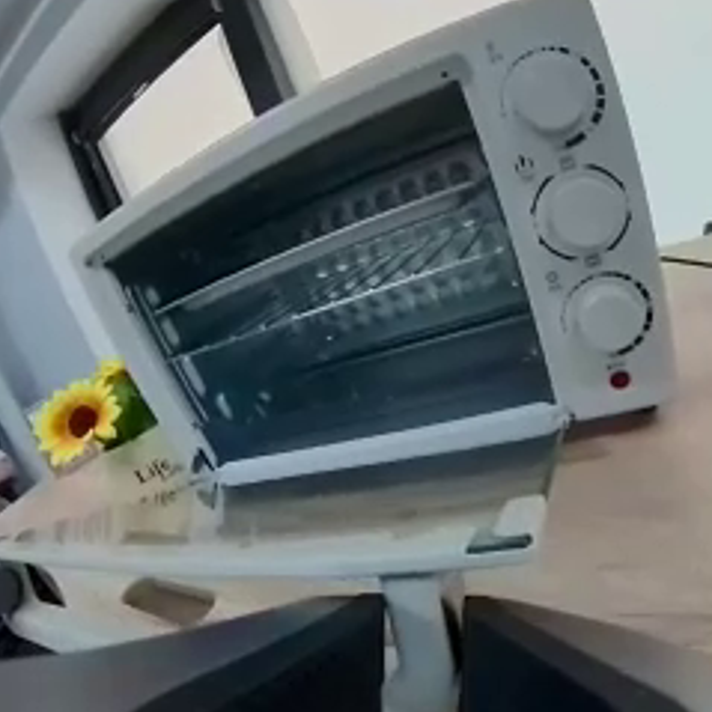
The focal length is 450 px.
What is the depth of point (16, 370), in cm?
169.4
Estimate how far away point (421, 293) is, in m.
0.302
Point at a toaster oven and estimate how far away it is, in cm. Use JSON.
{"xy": [412, 266], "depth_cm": 29.3}
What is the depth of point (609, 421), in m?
0.312
